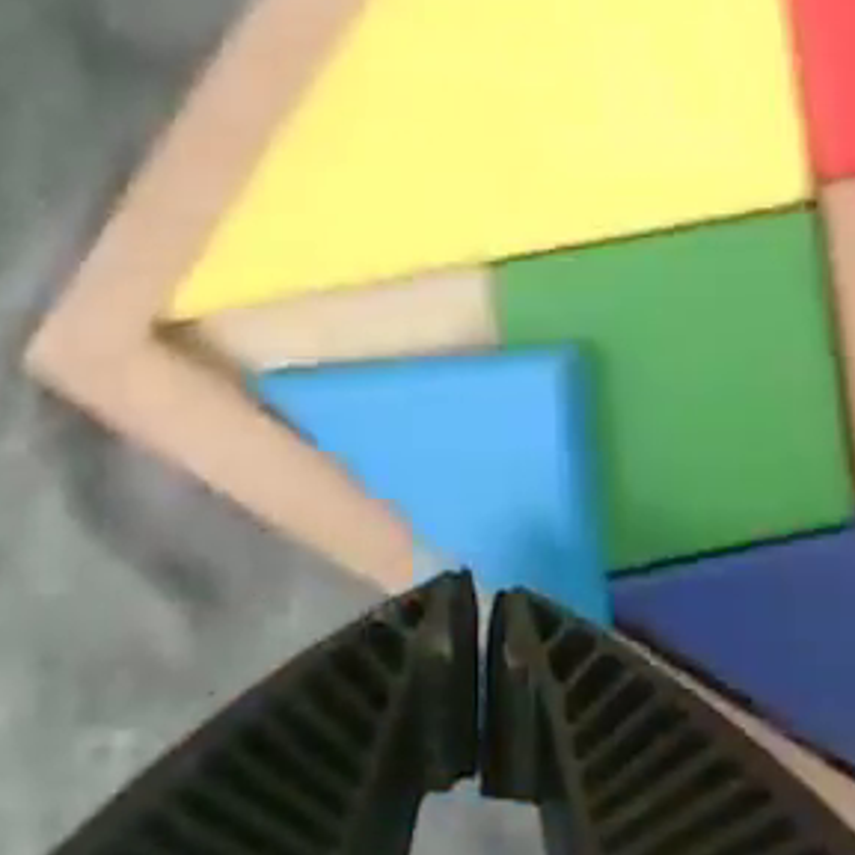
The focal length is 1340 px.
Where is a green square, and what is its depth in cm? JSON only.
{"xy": [690, 375], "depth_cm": 15.4}
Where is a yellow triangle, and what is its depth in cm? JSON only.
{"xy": [556, 19], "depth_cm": 14.7}
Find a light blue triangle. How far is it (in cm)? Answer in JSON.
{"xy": [452, 464], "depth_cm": 15.0}
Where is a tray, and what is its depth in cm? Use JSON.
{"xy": [238, 138], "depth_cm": 14.6}
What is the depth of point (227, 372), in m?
0.150
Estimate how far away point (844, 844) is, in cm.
9.3
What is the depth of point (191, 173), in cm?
14.6
